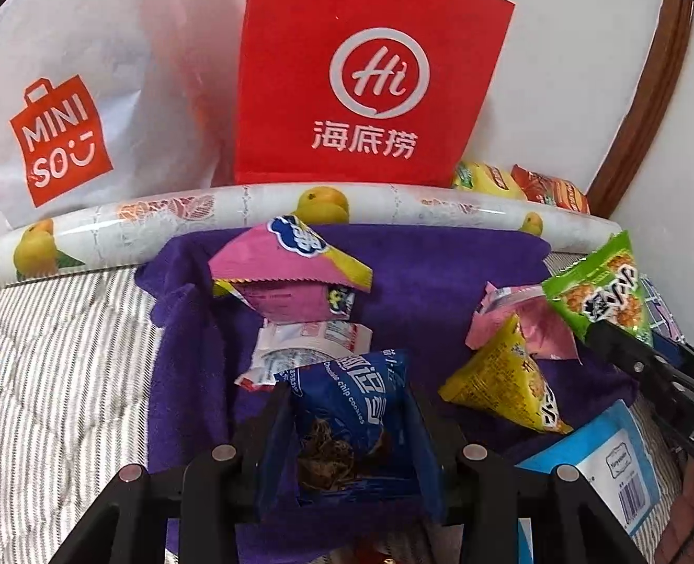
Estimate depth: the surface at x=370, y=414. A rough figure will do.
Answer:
10 centimetres
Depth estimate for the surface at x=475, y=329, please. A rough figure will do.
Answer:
23 centimetres
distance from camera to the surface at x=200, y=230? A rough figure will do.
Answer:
22 centimetres
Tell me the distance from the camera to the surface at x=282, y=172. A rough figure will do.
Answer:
28 centimetres
